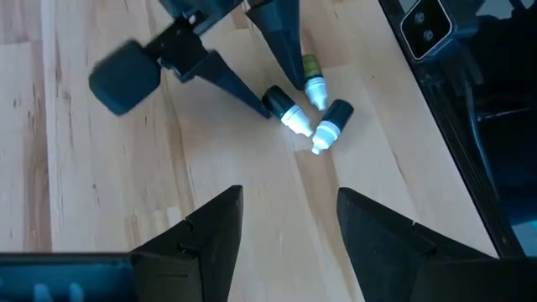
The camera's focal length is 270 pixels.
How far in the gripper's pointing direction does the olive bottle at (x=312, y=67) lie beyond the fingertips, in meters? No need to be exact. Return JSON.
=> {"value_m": 0.14}
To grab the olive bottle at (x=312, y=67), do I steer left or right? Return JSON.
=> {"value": "right"}
